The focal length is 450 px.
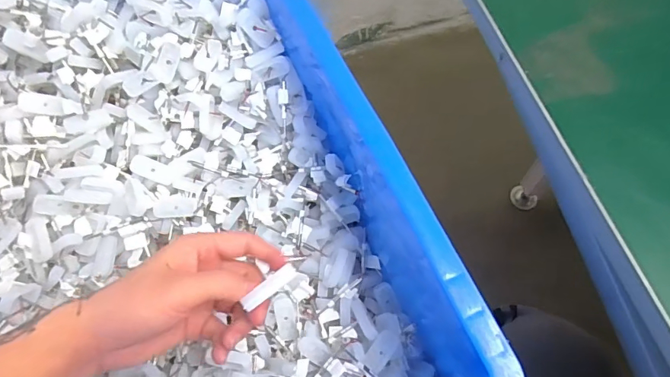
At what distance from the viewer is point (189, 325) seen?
33.1cm

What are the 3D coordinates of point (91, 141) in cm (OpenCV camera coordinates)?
(-24.8, -4.8, 45.5)

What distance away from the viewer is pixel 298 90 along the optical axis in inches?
18.59

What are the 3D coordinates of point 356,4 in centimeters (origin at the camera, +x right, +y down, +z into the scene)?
(5.5, -46.9, 113.4)

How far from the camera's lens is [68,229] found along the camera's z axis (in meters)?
0.439

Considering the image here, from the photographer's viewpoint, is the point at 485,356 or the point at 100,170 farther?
the point at 100,170

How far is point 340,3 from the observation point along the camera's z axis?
3.681 feet

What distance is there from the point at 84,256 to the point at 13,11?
0.812 feet

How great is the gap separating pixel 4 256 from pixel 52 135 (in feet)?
0.398

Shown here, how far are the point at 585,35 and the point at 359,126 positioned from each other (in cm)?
17.4

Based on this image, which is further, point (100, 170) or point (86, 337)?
point (100, 170)

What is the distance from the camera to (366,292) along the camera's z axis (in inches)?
18.61

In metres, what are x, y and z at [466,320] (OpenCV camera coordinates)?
(0.078, 0.078, 0.265)

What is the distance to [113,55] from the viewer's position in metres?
0.456

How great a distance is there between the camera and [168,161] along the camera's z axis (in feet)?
1.556

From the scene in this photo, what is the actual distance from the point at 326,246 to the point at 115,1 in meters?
0.342

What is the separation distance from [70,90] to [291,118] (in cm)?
21.9

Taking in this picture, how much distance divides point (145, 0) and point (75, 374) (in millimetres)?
355

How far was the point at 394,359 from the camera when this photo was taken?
0.421m

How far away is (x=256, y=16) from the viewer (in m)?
0.450

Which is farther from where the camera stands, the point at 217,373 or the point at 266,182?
the point at 266,182
